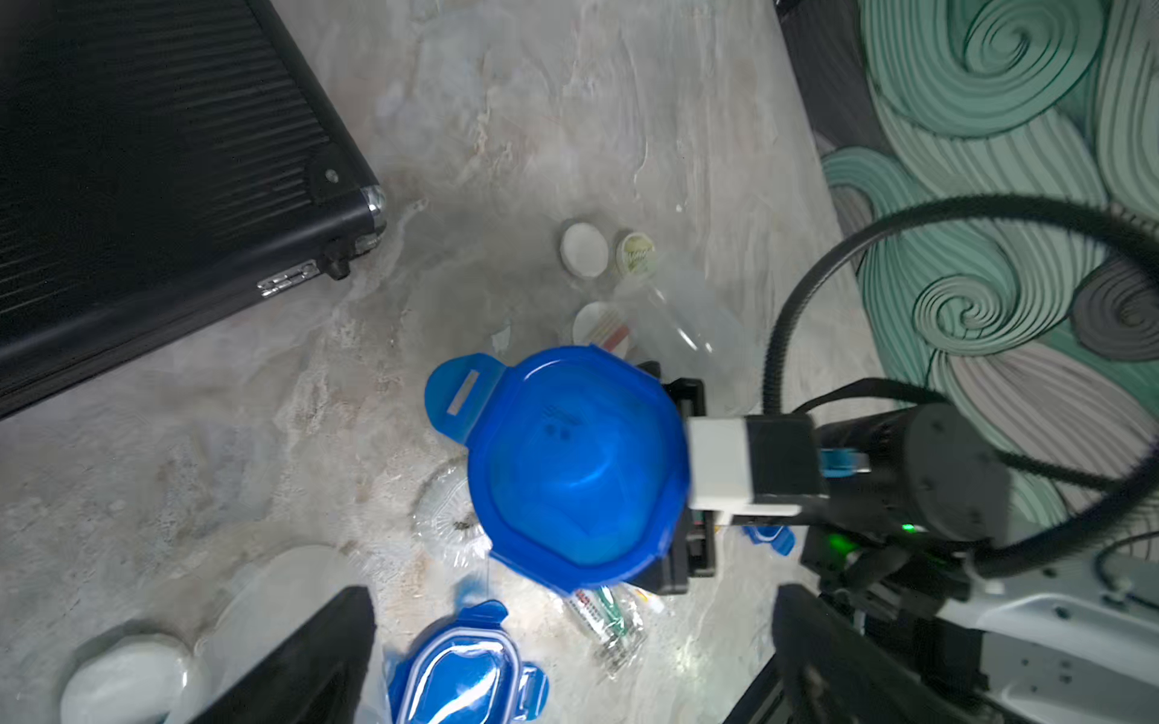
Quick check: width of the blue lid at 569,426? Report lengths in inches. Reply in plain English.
Edge to edge, the blue lid at 569,426 spans 3.4 inches.
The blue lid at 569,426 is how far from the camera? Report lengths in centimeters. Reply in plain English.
The camera sees the blue lid at 569,426 at a depth of 16.0 centimeters.
